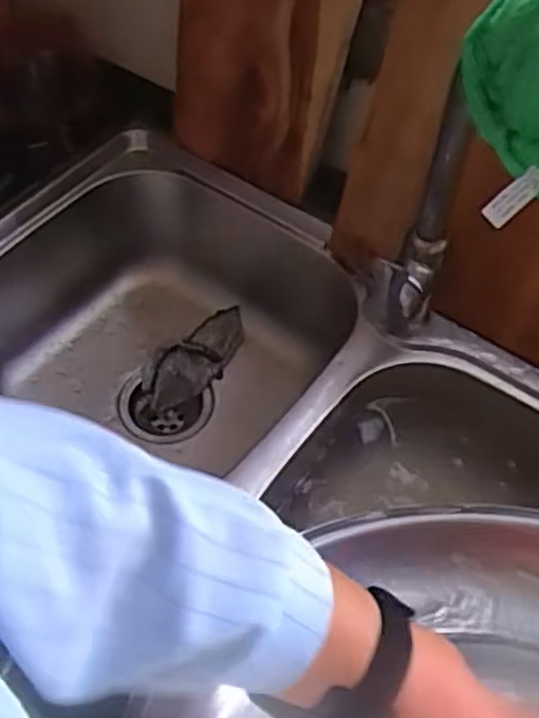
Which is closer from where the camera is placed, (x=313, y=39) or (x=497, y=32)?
(x=497, y=32)

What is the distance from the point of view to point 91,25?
4.079 ft

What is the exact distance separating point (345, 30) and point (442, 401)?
0.356 metres

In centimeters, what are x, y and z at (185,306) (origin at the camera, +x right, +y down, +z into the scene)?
(-10.7, -6.7, 93.8)

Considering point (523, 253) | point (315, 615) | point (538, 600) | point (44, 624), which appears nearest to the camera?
point (44, 624)

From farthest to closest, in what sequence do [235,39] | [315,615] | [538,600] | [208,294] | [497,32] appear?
[208,294]
[235,39]
[538,600]
[497,32]
[315,615]

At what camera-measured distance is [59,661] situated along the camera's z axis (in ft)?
0.985

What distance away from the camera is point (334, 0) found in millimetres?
660

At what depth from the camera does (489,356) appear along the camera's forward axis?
70.9 cm

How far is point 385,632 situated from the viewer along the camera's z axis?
39.1cm

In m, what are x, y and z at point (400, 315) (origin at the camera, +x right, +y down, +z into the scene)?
(0.108, -0.037, 0.639)

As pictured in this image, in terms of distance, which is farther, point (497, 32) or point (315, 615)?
point (497, 32)

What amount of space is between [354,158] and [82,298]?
0.415 m

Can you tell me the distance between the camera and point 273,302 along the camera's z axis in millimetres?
922

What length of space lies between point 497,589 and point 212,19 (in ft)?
1.845

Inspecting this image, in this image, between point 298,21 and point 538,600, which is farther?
point 298,21

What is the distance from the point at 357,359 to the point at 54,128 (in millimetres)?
478

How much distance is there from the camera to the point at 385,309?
2.083 feet

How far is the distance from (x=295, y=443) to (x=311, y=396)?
51 millimetres

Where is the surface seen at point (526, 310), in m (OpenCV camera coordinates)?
(0.227, -0.044, 0.687)

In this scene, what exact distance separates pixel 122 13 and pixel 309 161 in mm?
610

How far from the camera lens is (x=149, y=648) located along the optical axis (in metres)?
0.325

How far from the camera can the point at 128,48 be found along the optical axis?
1260 millimetres
